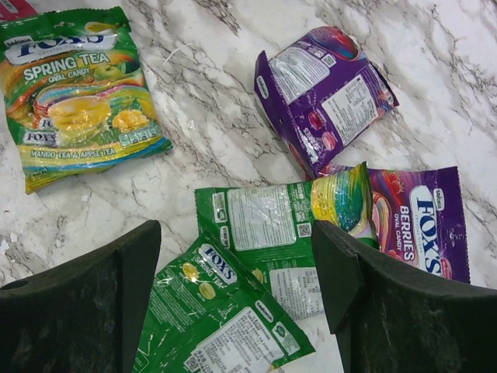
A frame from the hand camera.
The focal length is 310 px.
1. How far is the fingertip position from the yellow-green Spring Tea snack packet located at (x=81, y=116)?
A) 20 cm B) 29 cm C) 42 cm
A
